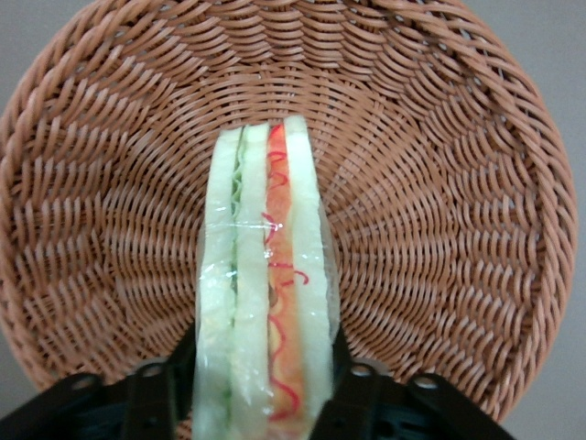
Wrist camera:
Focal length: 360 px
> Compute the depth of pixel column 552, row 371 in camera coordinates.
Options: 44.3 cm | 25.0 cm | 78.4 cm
25.0 cm
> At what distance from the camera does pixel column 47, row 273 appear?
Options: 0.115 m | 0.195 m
0.195 m
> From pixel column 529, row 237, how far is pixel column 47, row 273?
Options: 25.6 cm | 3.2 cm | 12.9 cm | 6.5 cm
25.6 cm
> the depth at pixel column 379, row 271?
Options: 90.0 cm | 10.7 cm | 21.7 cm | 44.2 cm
21.7 cm
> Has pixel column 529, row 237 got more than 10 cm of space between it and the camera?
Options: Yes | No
Yes
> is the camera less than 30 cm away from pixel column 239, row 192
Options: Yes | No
Yes
